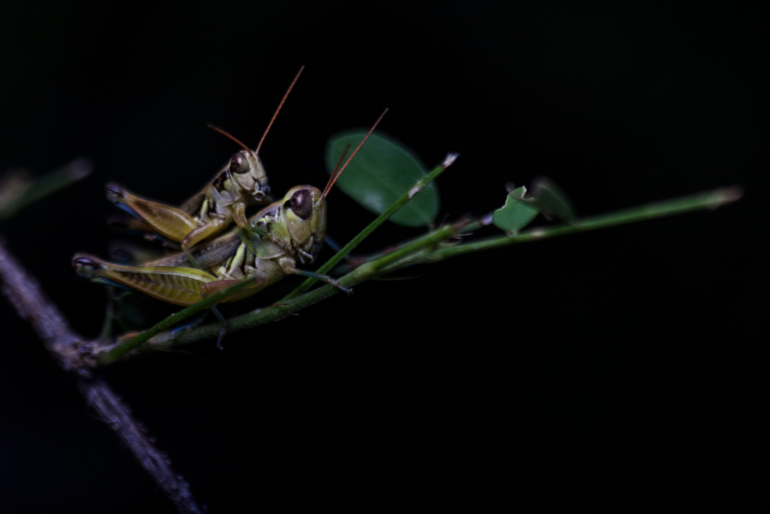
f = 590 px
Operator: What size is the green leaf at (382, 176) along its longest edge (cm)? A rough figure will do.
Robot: I make the green leaf at (382, 176) about 2cm.
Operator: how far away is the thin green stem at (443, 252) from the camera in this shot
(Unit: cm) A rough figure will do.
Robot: Estimated at 7cm.
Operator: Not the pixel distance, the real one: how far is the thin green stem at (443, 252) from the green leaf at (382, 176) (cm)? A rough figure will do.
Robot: approx 2cm
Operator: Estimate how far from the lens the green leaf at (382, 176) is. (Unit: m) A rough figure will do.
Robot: Its depth is about 0.08m.
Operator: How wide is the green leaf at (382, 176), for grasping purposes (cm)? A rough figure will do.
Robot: Somewhere near 1cm.
